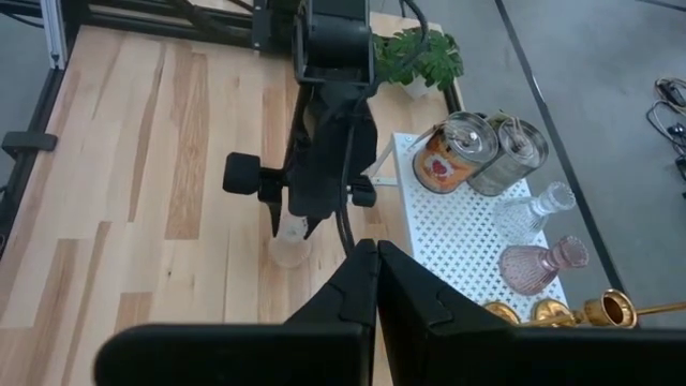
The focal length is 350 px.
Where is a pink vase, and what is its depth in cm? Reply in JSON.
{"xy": [532, 263], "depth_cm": 44.1}
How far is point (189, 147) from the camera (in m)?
0.58
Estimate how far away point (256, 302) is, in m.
0.50
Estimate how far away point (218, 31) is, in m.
0.69
